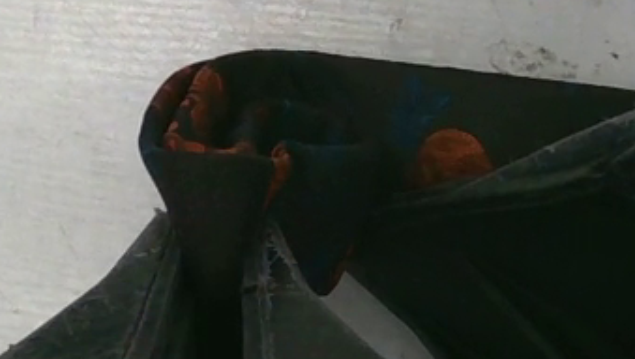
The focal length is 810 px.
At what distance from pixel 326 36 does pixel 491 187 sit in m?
0.071

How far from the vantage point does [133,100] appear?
0.211m

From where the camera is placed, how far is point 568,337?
158 millimetres

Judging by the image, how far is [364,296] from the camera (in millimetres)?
214

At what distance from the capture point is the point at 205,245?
0.393 ft

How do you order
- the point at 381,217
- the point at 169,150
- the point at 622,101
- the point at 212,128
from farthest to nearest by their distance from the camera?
the point at 622,101 → the point at 381,217 → the point at 212,128 → the point at 169,150

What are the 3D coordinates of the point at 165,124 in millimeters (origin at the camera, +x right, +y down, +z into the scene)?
(-27, -10, 144)

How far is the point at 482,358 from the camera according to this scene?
6.90 inches

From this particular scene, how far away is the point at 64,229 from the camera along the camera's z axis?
0.213m

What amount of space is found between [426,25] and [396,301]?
0.237 feet

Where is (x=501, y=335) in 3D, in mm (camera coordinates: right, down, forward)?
(37, 31, 170)

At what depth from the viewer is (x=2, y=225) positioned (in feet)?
0.697

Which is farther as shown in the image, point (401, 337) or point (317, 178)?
point (401, 337)

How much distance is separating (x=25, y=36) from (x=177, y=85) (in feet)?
0.256

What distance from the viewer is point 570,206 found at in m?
0.147

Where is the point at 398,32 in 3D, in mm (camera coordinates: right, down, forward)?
(20, -38, 211)

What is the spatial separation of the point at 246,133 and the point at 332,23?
0.062 m

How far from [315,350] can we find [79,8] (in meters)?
0.152

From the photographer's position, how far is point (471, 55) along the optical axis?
0.693 feet

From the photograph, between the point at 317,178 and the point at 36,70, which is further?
the point at 36,70

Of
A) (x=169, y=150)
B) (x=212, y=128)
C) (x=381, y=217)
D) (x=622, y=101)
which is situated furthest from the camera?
(x=622, y=101)
